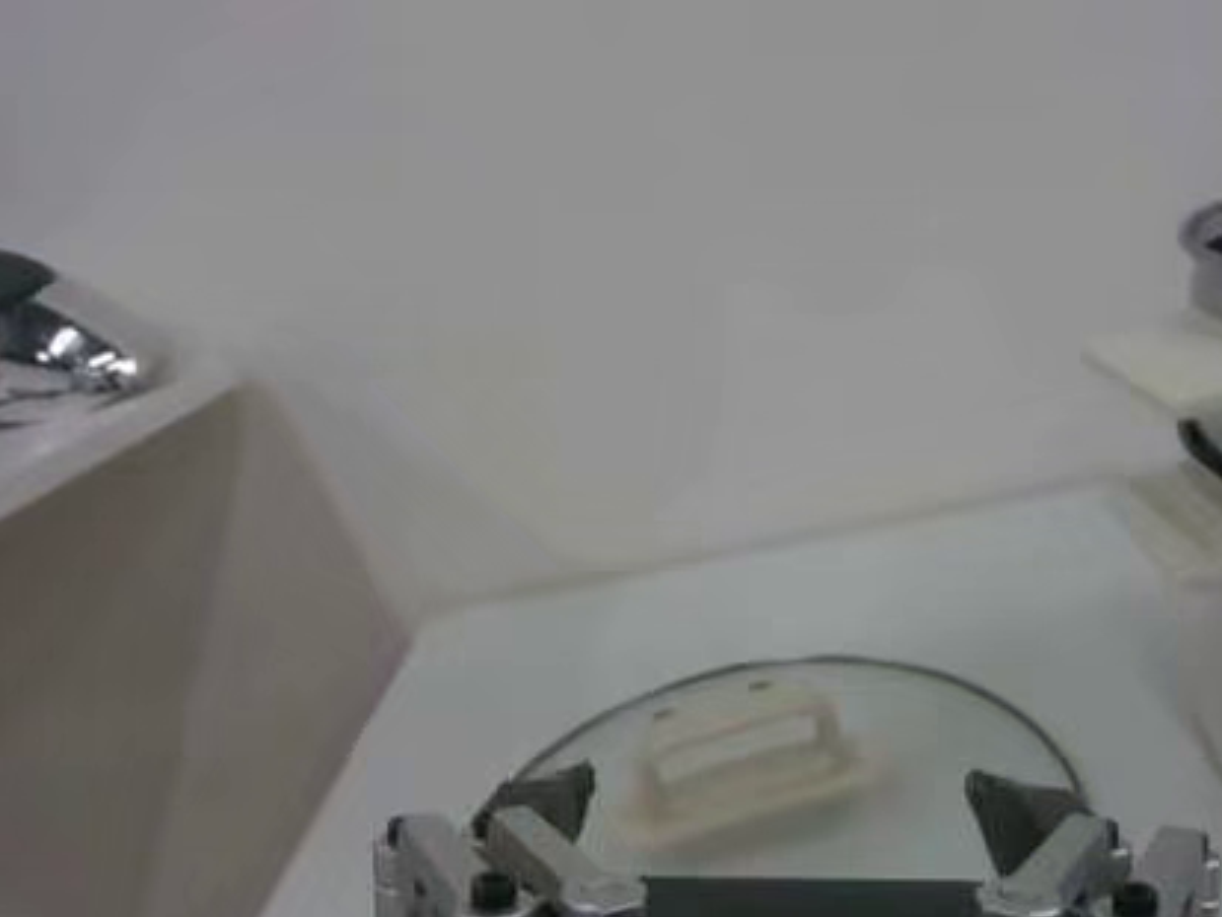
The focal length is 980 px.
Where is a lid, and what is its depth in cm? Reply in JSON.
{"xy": [782, 770], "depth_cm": 41.3}
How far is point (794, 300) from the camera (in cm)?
62.7
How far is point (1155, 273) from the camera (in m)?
0.625
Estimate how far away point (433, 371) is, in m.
0.642
